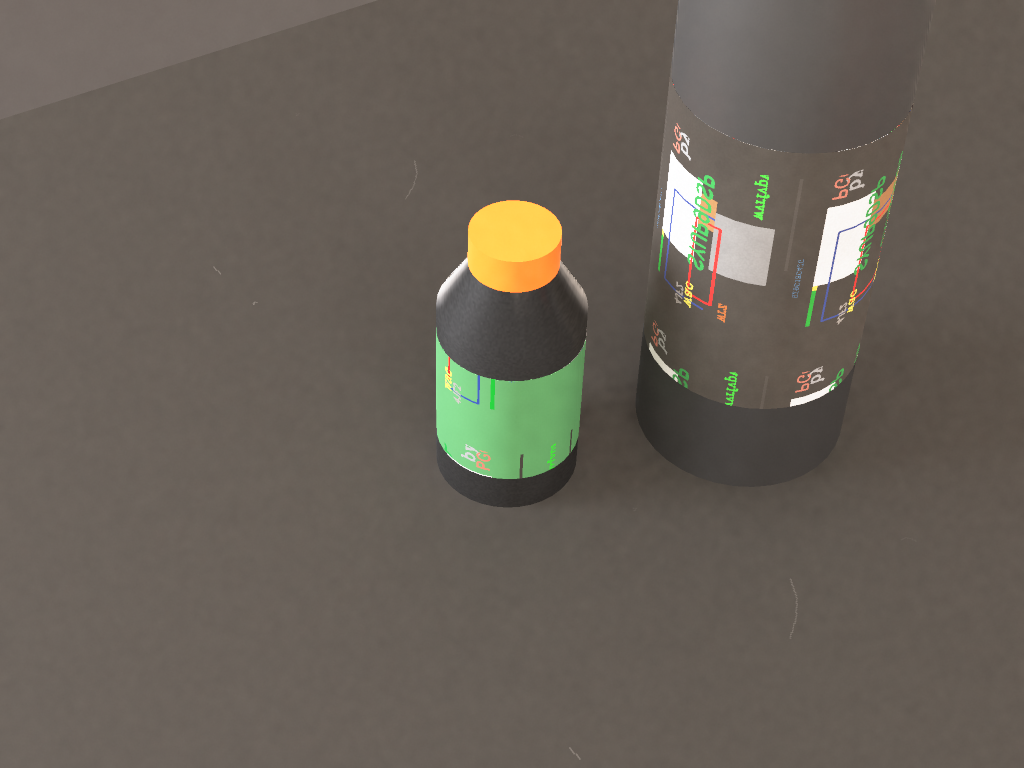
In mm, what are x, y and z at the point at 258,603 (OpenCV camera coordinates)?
(-84, 73, 627)

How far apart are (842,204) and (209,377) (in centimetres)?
25.1

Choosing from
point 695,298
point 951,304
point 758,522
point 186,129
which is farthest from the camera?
point 186,129

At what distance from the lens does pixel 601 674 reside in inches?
24.04

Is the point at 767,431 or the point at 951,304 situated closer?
the point at 767,431

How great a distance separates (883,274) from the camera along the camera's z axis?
75.1cm

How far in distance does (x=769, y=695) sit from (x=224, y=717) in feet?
0.571

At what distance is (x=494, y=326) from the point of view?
1.986ft

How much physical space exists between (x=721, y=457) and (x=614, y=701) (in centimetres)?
10.3

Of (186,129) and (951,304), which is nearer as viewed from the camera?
(951,304)

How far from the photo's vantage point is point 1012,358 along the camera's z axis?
71.9 cm

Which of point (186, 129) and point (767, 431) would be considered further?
point (186, 129)

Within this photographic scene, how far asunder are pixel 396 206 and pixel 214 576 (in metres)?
0.201

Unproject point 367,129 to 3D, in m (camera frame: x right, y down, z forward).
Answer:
(-0.062, -0.109, 0.807)

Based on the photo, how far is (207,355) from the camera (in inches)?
27.88

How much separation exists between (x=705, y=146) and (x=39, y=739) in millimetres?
276

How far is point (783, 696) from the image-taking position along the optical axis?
60.7 cm

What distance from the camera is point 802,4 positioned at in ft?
1.747

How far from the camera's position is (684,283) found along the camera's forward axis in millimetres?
619

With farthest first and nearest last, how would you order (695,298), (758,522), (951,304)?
(951,304), (758,522), (695,298)

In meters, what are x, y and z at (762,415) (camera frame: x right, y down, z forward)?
(0.085, 0.011, 0.643)

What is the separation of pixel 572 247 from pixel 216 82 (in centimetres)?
18.6

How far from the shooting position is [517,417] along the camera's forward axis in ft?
2.058
